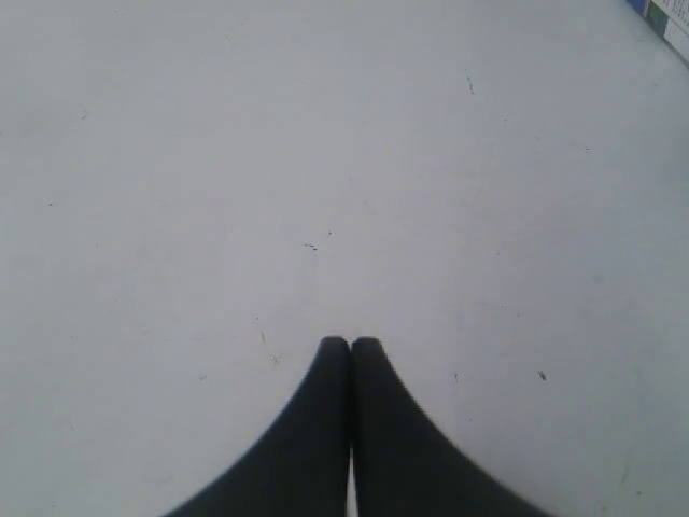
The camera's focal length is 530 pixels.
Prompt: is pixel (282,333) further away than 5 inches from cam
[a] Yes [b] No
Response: a

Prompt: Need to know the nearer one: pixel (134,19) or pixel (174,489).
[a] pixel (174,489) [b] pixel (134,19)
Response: a

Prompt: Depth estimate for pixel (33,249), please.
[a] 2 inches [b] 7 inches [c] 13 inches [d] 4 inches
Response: c

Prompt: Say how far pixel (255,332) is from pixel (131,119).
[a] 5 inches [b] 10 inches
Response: b

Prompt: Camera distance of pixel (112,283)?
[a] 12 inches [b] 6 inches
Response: a

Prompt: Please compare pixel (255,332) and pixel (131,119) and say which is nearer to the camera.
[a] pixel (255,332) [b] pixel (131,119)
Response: a

